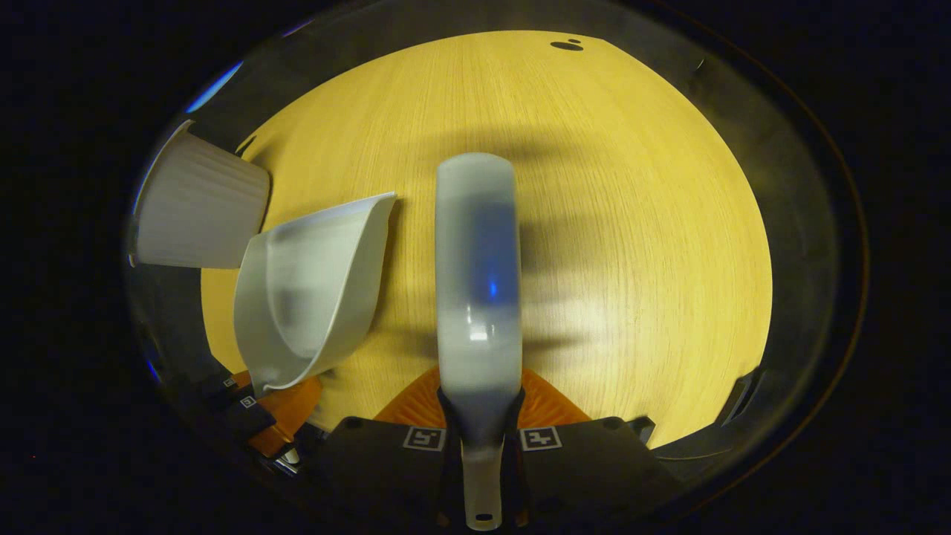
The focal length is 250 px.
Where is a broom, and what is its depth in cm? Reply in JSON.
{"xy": [477, 275], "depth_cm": 9.4}
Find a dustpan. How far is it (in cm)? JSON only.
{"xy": [316, 290], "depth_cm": 19.1}
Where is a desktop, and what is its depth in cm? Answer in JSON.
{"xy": [631, 223], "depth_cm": 14.1}
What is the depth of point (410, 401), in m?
0.095
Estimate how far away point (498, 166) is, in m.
0.096
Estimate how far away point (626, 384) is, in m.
0.146
